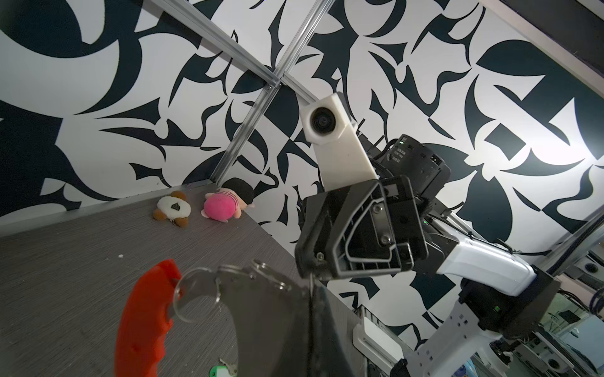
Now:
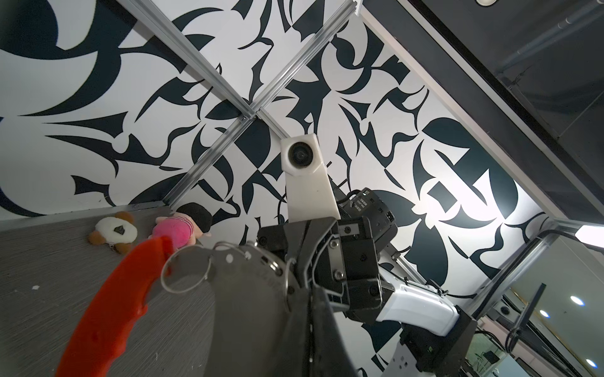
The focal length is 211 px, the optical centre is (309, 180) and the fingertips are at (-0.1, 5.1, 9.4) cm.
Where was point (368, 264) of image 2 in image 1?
[409, 227]
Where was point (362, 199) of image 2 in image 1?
[400, 149]
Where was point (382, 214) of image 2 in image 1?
[425, 159]
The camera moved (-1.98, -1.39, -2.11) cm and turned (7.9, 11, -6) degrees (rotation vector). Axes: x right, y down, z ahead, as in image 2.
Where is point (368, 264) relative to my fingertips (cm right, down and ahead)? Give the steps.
Match in image 1: (409, 227)
Lens distortion: small
With the camera's turn undone = (409, 227) rotated by (-7.9, -11, 6) degrees = (359, 262)
Shift in x = 359 - 368 = -9 px, too small to triangulate
Estimated depth ≈ 17.1 cm
Right of the camera ≈ 4.8 cm
Down from the camera ≈ 6.4 cm
Offset = (right, down, depth) - fingertips = (4.8, 6.4, 17.1) - (-0.1, 5.1, 9.4) = (4.9, 1.3, 7.7) cm
If I closed now, would that point be between the fingertips? no
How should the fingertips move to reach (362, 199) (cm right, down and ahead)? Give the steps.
Match in image 1: (400, 149)
Lens distortion: small, but non-square pixels can throw off triangulation
Estimated depth ≈ 25.8 cm
Right of the camera = (x - centre x) × depth / focal length = (362 - 309) × 25.8 / 211 = 6.5 cm
Down from the camera = (y - centre y) × depth / focal length = (199 - 180) × 25.8 / 211 = 2.3 cm
Offset = (right, down, depth) - fingertips = (6.5, 2.3, 25.8) - (-0.1, 5.1, 9.4) = (6.6, -2.8, 16.4) cm
If I closed now, would that point be between the fingertips? no
